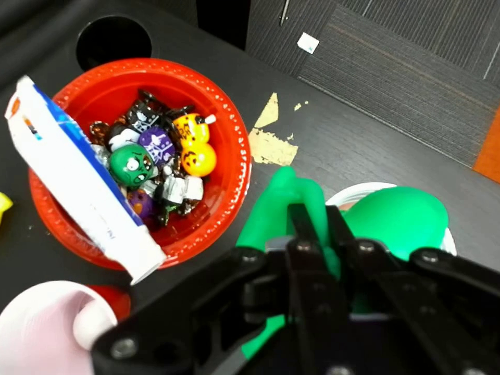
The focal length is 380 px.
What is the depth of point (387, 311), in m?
0.095
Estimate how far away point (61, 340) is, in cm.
28.9
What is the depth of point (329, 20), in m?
1.251
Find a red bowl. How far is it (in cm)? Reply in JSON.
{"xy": [96, 97], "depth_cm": 32.5}
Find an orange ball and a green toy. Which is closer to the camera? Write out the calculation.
Orange ball: pixel (198, 155), depth ~ 32.4 cm
Green toy: pixel (131, 163), depth ~ 29.2 cm
Compare the depths: 29.2 < 32.4
Closer: green toy
